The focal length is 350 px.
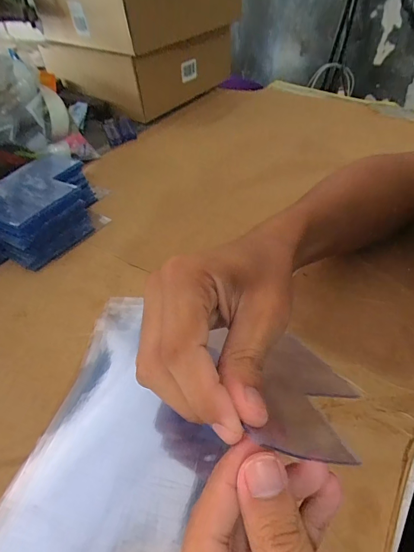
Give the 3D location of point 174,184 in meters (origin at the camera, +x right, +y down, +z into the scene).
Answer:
(-0.045, -0.127, 0.481)

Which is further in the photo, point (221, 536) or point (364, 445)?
point (364, 445)

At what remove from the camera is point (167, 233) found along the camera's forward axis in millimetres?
397

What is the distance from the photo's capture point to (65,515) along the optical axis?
20.4 cm

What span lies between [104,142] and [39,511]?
0.534 metres

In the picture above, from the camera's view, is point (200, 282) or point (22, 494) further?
point (22, 494)

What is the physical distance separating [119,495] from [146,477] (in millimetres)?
18

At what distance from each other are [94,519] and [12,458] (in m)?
0.076

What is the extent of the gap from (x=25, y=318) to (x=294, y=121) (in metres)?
0.483

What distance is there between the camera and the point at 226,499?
0.135m

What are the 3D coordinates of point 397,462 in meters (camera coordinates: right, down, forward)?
(0.124, 0.121, 0.226)

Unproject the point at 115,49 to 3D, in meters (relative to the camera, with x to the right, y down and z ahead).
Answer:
(-0.147, -0.363, 0.556)

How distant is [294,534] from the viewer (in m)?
0.124

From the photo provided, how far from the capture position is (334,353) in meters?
0.282

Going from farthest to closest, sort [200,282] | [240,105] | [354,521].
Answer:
[240,105], [354,521], [200,282]

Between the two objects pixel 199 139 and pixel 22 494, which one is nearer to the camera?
pixel 22 494

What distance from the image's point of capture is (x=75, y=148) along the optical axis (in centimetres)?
53.4

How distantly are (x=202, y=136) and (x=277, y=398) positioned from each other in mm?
439

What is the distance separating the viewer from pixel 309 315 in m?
0.306

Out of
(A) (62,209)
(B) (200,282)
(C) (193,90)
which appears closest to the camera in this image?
(B) (200,282)

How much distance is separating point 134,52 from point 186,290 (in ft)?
1.725

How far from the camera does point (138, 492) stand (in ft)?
0.695

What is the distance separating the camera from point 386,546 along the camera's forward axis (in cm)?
19.7
